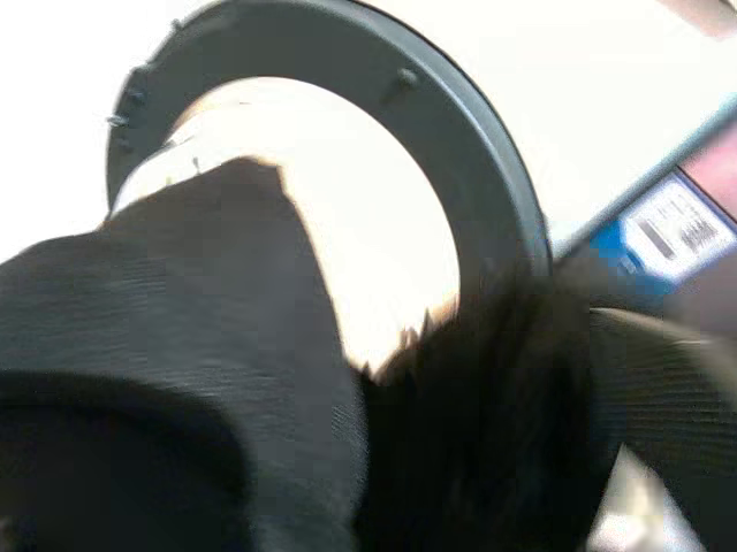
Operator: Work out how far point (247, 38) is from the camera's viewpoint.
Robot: 12.5 inches.
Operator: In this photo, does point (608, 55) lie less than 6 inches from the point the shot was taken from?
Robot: No.
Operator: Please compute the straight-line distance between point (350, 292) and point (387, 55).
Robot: 5.9 inches.
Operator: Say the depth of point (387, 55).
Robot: 11.0 inches.
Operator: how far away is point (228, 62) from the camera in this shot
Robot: 13.0 inches.
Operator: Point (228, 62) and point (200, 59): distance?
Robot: 1.1 inches.
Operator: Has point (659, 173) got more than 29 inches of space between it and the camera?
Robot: No.
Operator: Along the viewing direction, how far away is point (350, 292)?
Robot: 10.7 inches.
